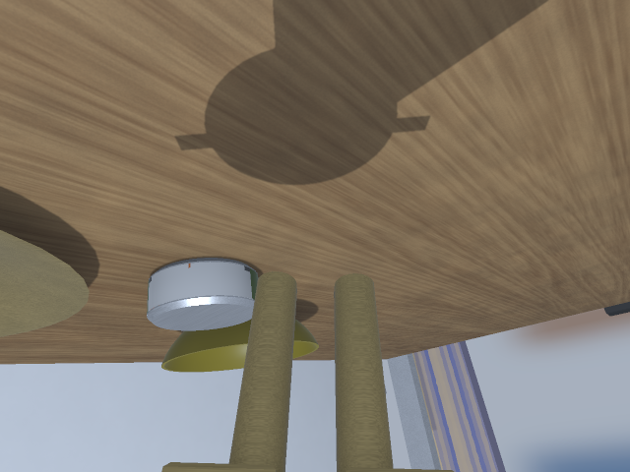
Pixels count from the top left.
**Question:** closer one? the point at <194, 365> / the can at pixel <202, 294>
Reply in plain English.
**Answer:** In this photo, of the point at <194, 365> and the can at pixel <202, 294>, the one closer to the camera is the can at pixel <202, 294>.

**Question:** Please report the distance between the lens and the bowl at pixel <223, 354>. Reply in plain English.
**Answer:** Seen from the camera, the bowl at pixel <223, 354> lies at a depth of 48.0 cm.

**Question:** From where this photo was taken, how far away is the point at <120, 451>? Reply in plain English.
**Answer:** The camera sees the point at <120, 451> at a depth of 65.9 cm.

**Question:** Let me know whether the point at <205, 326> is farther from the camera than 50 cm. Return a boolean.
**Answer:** false

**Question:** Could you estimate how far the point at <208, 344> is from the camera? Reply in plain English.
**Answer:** The distance from the camera to the point at <208, 344> is 34.5 cm.

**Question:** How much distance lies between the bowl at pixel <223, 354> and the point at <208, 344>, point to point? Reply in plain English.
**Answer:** The distance of the bowl at pixel <223, 354> from the point at <208, 344> is about 14.6 cm.

